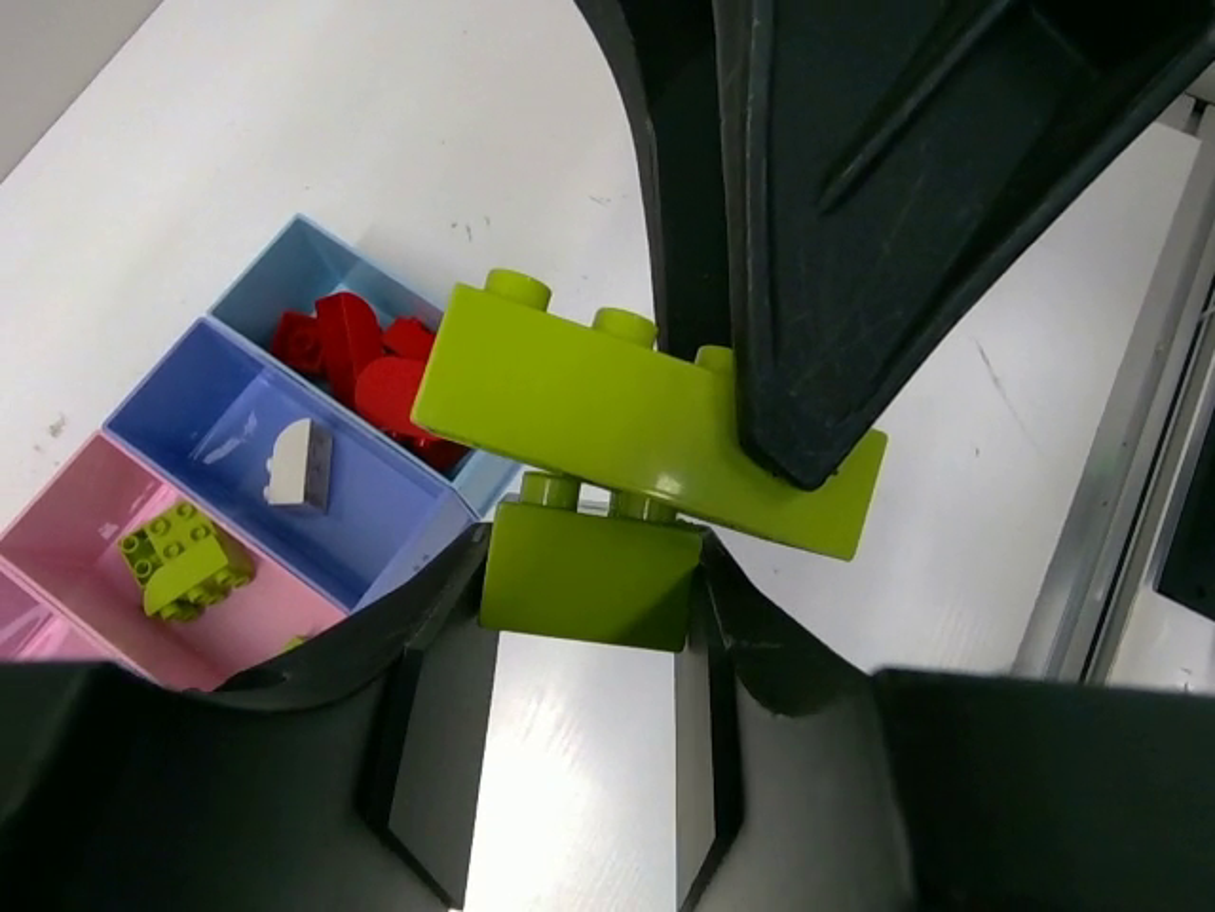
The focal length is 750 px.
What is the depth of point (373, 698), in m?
0.070
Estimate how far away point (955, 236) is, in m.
0.101
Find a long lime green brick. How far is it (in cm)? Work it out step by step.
Pixel: (524, 384)
Edges: (630, 490), (675, 357)
Size in pixels = √((675 - 630)² + (490 - 357)²) = 140 px
True size ≈ 1.9 cm
Depth = focal length × true size / size in pixels = 750 × 1.9 / 140 = 10.2 cm
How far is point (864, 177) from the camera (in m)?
0.098
